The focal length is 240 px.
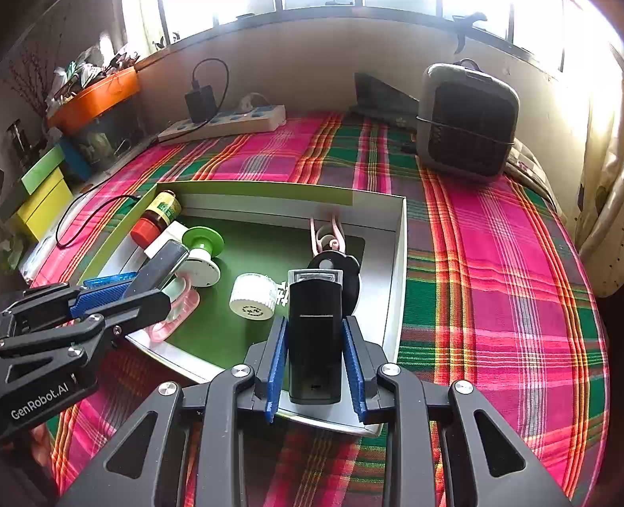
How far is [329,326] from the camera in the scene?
0.344ft

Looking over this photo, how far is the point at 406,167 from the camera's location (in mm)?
264

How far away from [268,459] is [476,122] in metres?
0.333

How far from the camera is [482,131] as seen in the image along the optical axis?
0.191m

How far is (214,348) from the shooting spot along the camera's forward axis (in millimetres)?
138

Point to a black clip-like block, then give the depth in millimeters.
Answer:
(314,330), 105 millimeters

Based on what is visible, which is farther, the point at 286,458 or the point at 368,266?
the point at 368,266

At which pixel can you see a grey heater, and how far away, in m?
(467, 119), 0.191 m

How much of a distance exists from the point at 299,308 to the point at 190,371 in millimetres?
89

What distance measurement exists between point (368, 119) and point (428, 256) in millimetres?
307

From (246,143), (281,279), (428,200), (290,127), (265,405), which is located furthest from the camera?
(290,127)

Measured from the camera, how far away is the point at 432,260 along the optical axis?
6.82 inches

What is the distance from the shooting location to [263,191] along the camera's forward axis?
19.1 cm

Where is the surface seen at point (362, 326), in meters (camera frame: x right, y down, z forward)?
(0.031, 0.044, 0.142)

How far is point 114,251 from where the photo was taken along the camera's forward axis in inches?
6.95

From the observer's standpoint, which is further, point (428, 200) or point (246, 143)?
point (246, 143)

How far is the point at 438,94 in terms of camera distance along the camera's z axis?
0.620ft

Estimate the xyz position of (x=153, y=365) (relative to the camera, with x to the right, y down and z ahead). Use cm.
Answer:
(-11.0, 7.6, 13.0)

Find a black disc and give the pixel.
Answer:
(334, 266)

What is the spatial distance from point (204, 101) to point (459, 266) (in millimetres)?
464
